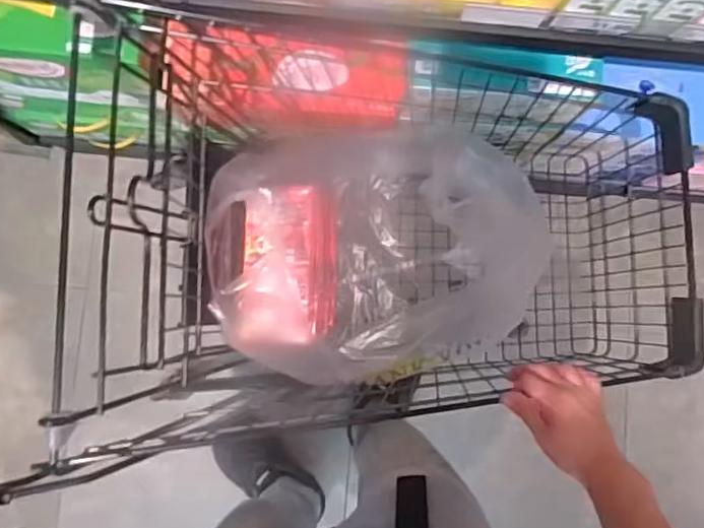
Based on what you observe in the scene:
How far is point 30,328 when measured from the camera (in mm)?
1395

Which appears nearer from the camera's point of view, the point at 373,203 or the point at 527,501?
the point at 373,203

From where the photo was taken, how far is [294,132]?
3.083 ft

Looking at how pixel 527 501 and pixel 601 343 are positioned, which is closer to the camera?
pixel 601 343

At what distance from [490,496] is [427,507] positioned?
82.2cm

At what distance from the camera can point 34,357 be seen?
4.605 feet

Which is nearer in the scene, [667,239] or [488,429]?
[667,239]

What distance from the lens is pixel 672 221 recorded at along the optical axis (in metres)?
0.706

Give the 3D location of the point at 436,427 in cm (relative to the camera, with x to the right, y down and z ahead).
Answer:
(18.8, 36.0, 136.7)

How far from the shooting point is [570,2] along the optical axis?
64.0 centimetres

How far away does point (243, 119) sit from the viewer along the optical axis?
2.990 feet

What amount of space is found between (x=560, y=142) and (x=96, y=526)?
1.178 metres

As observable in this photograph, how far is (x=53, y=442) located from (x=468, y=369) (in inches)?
21.16

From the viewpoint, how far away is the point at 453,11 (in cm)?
67.4

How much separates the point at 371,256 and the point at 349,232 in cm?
5.0

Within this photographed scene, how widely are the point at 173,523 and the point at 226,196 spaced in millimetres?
932

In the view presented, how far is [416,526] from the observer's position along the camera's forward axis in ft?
1.949

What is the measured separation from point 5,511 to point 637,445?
4.372 ft

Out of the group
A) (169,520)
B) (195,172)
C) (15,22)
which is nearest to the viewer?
(195,172)

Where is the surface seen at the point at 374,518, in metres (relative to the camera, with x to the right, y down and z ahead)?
(0.023, 0.258, 0.634)

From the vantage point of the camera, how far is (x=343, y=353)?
720 millimetres

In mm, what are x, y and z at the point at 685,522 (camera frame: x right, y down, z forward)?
(741, 571, 1373)

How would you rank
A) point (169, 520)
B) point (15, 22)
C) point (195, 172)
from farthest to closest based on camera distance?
1. point (169, 520)
2. point (15, 22)
3. point (195, 172)
